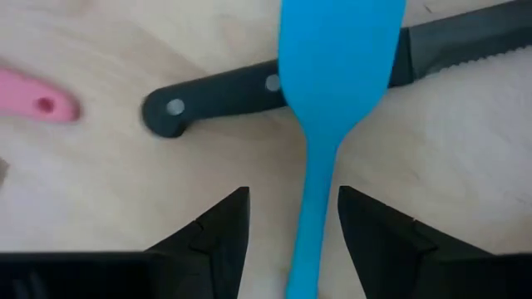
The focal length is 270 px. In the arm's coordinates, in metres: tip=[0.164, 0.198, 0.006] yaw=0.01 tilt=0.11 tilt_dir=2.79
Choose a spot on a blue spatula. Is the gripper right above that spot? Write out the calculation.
Blue spatula: at (319, 124)
Going straight down, the gripper lands at: (294, 173)
Offset right in the picture: about 0.009 m
Offset up in the picture: about 0.029 m
Picture right, in the arm's axes = (cos(yaw), sin(yaw)) = (cos(0.01), sin(0.01)) = (1.000, 0.010)
Picture up, in the arm's axes = (-sin(yaw), cos(yaw)) = (-0.010, 1.000)
Move = offset right * picture right + offset up * picture up = 0.009 * (1.000, 0.010) + 0.029 * (-0.010, 1.000) = (0.009, 0.029) m
New position = tip + move = (0.164, 0.198) + (0.009, 0.029) = (0.173, 0.227) m
Length of the move = sqrt(0.009^2 + 0.029^2) = 0.030 m
Lined up (within 0.02 m)? 0.030 >= 0.02, so no
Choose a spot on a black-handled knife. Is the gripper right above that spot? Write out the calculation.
Black-handled knife: at (220, 91)
Going straight down, the gripper lands at: (294, 173)
Offset right in the picture: about -0.032 m
Offset up in the picture: about 0.040 m
Picture right, in the arm's axes = (cos(yaw), sin(yaw)) = (cos(0.01), sin(0.01)) = (1.000, 0.010)
Picture up, in the arm's axes = (-sin(yaw), cos(yaw)) = (-0.010, 1.000)
Move = offset right * picture right + offset up * picture up = -0.032 * (1.000, 0.010) + 0.040 * (-0.010, 1.000) = (-0.032, 0.040) m
New position = tip + move = (0.164, 0.198) + (-0.032, 0.040) = (0.132, 0.238) m
Length of the move = sqrt((-0.032)^2 + 0.040^2) = 0.051 m
Lined up (within 0.02 m)? 0.051 >= 0.02, so no
